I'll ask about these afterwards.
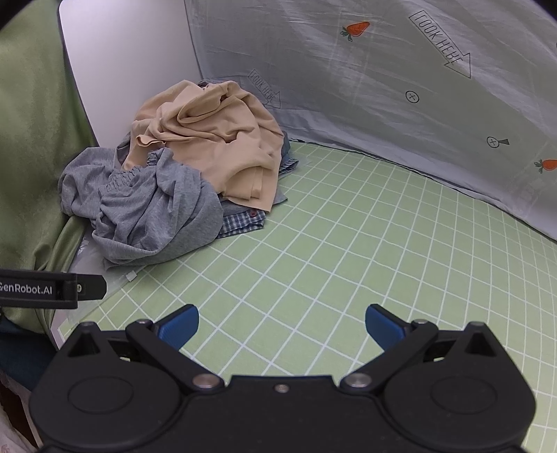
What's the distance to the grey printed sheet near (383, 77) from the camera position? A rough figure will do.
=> 17 inches
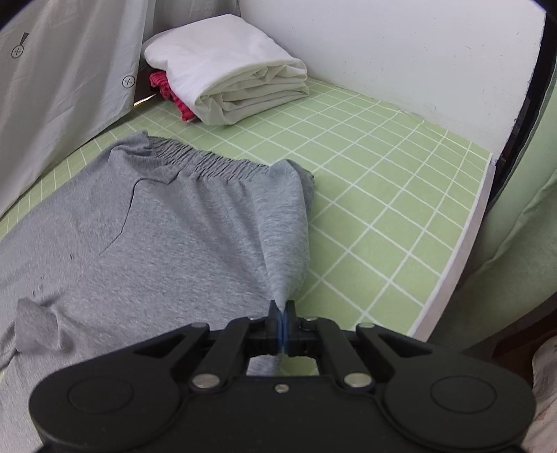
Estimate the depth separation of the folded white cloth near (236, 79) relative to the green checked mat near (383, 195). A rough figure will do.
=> 2 inches
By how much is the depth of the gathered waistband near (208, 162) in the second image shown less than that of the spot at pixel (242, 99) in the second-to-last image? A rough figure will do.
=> 7 inches
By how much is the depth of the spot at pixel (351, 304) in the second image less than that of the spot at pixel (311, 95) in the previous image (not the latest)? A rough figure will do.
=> 14 inches
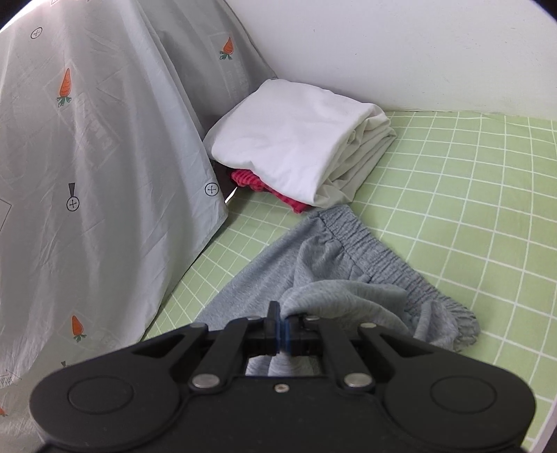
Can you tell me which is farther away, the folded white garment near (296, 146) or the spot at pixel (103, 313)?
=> the spot at pixel (103, 313)
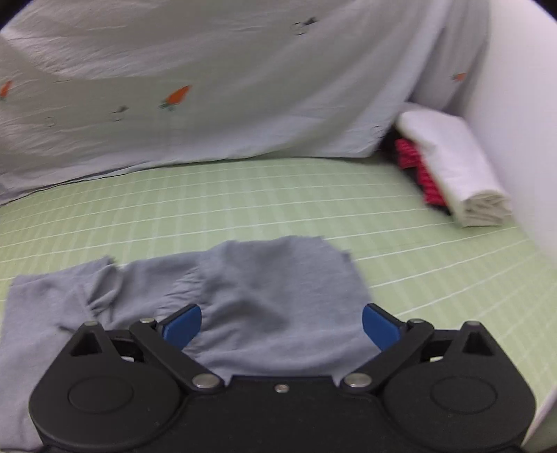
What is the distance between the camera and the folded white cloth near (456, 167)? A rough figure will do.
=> 15 inches
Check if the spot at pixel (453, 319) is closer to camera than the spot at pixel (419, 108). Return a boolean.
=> true
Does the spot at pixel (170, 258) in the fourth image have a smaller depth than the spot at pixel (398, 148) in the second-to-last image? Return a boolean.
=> true
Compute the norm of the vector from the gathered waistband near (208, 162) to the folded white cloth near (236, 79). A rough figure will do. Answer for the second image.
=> 5 inches
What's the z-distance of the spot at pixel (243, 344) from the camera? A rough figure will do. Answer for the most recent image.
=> 9 inches
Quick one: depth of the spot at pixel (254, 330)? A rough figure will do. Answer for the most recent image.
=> 9 inches
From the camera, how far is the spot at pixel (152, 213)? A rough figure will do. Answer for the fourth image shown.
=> 15 inches
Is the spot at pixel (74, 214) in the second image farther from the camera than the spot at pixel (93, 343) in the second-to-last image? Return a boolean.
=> false
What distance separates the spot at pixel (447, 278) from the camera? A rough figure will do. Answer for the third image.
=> 9 inches
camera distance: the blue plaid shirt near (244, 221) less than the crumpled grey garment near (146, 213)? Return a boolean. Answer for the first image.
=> false
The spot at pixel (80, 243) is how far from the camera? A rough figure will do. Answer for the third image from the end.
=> 9 inches
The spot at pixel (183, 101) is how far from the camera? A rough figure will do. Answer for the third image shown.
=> 16 inches
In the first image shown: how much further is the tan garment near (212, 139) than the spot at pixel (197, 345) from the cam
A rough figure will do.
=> 7 inches
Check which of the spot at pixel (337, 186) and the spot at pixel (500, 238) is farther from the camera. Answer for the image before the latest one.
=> the spot at pixel (337, 186)
